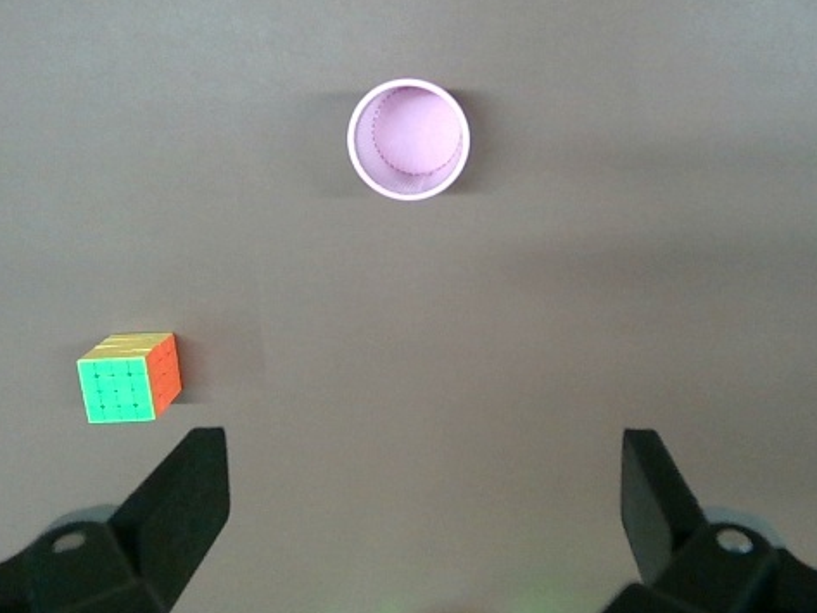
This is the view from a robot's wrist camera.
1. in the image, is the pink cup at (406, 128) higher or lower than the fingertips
higher
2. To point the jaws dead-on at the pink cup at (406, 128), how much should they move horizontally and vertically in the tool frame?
left: 4.3 centimetres and up: 10.3 centimetres
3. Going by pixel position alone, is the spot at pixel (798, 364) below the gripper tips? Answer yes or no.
no
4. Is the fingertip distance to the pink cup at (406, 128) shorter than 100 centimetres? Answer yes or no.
yes
